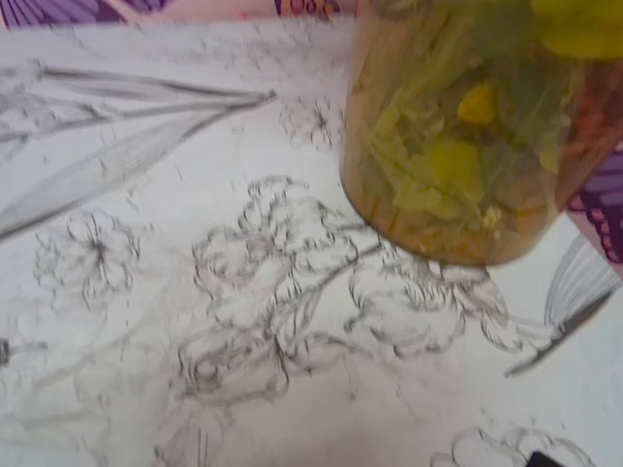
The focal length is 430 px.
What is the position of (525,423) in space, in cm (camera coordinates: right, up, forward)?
(10.2, -8.4, 20.0)

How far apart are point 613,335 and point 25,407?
0.294m

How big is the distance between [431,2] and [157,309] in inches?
7.24

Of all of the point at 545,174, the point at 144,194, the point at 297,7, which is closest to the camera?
the point at 545,174

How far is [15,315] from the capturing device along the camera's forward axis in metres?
0.208

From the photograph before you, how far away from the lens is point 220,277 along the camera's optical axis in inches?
9.23

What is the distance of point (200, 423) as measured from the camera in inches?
7.35

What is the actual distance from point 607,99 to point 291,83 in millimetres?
238

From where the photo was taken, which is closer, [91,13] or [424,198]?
[424,198]

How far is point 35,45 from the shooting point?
359 millimetres

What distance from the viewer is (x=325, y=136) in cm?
32.2

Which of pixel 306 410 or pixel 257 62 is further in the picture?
pixel 257 62

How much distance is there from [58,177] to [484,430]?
27.2 centimetres

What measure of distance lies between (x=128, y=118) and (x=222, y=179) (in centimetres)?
8.8

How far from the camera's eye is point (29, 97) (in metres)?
0.315

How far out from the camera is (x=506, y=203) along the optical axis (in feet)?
0.749

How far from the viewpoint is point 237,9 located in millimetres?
445

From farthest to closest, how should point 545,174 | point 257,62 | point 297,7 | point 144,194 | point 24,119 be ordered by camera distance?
point 297,7 → point 257,62 → point 24,119 → point 144,194 → point 545,174

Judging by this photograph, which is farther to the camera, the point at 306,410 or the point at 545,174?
the point at 545,174

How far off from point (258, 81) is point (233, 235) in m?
0.157

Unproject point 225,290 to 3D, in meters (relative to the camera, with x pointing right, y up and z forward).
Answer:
(-0.045, -0.028, 0.229)

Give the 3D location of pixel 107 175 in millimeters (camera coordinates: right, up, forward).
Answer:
(-126, 33, 273)

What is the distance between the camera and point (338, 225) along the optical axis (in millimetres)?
268
